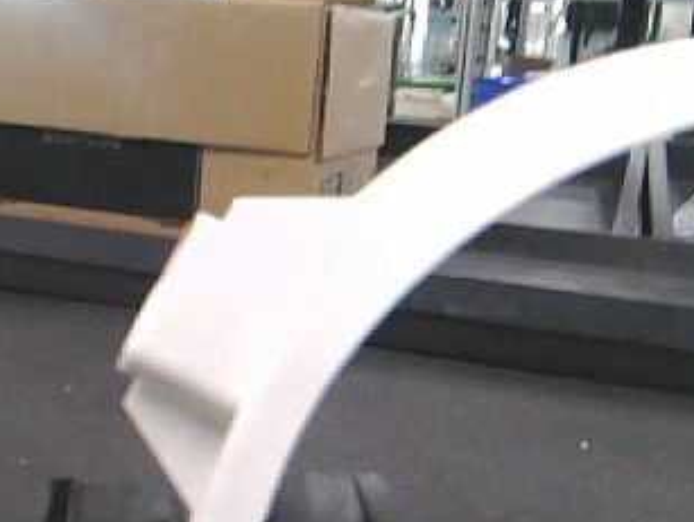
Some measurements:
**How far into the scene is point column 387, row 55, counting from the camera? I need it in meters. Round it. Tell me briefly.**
Approximately 1.08 m.

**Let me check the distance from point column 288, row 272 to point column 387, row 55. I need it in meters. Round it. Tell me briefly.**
I get 1.00 m.

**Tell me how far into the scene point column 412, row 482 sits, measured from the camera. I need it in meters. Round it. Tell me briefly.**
Roughly 0.78 m from the viewpoint.

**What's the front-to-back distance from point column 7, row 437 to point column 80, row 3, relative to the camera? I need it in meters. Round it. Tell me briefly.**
Around 0.18 m, I think.

